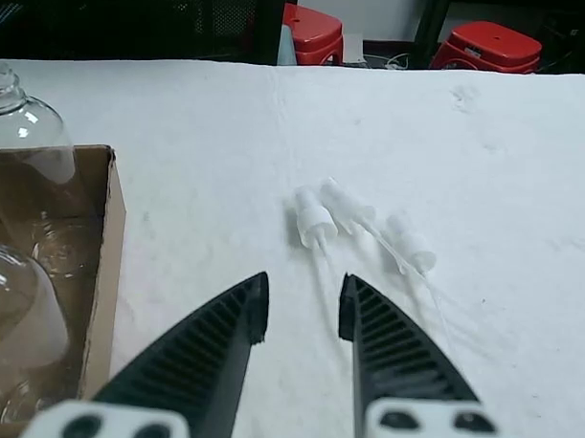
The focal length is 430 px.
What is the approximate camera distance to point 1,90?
19.2 centimetres

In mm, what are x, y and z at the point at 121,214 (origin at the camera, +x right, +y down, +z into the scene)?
(-116, -3, 291)

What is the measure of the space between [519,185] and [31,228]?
38.2 centimetres

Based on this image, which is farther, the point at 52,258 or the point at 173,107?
the point at 173,107

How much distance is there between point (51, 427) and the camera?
0.070 m

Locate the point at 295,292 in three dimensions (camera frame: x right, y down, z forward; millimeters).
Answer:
(2, 48, 285)

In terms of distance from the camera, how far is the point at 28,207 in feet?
0.800

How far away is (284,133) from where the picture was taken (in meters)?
0.409

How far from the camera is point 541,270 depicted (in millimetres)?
320

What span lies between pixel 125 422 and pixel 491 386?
0.239 m

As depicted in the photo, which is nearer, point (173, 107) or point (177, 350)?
point (177, 350)

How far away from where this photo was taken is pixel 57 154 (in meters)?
0.220

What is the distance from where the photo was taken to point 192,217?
1.057ft

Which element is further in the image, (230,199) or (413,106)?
(413,106)

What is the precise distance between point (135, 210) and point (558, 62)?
63.08 inches

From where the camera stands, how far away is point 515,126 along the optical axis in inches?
17.89

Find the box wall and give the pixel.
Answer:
(106, 239)

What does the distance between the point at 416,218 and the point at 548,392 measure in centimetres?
14.4
